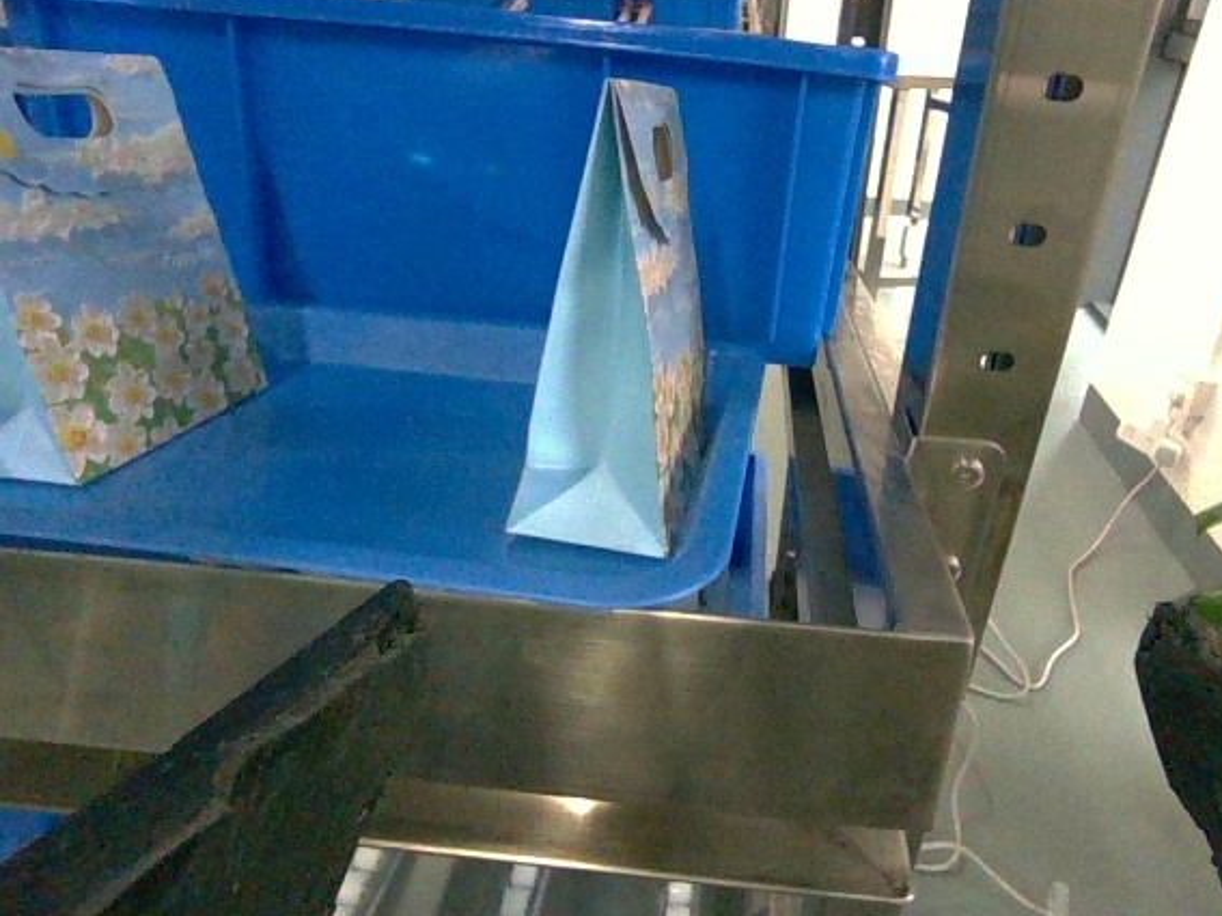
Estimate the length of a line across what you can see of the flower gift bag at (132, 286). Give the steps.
Real span ≈ 17.2 cm
Endpoints: (132, 54), (132, 460)
Span in the image = 460 - 54 = 406 px
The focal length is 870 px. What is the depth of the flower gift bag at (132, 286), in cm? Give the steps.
Depth = focal length × real span / span in the image = 870 × 17.2 / 406 = 36.9 cm
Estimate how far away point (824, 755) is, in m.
0.242
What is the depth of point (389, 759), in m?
0.091
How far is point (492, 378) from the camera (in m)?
0.466
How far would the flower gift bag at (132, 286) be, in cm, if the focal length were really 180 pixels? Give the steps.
Depth = focal length × real span / span in the image = 180 × 17.2 / 406 = 7.6 cm
